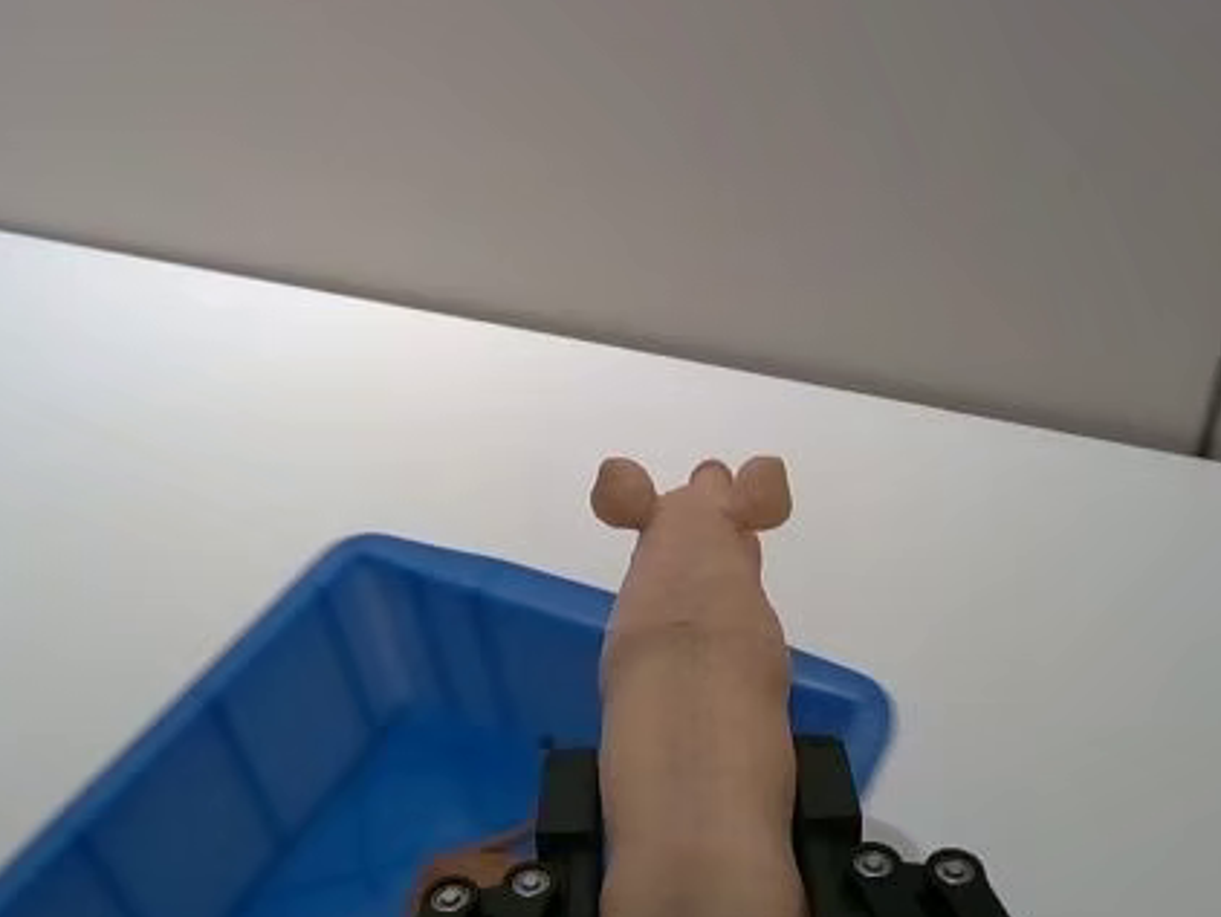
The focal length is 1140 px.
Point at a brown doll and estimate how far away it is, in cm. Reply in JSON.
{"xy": [701, 892], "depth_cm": 14.4}
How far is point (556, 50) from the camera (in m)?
0.482
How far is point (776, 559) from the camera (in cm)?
43.3
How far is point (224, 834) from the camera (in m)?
0.320
